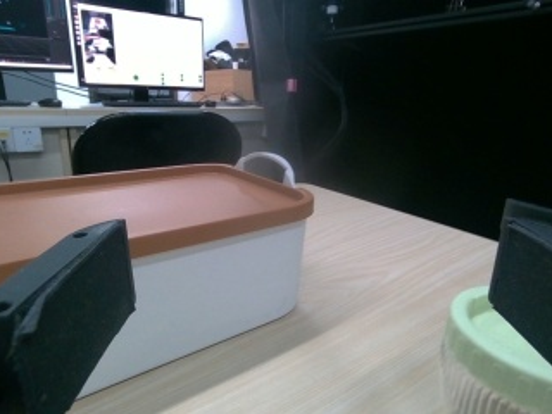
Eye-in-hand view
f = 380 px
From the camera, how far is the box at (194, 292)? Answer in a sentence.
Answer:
The depth of the box at (194, 292) is 24 centimeters.
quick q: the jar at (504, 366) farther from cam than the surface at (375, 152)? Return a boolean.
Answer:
false
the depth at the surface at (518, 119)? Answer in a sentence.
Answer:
The range from the camera to the surface at (518, 119) is 103 centimeters.
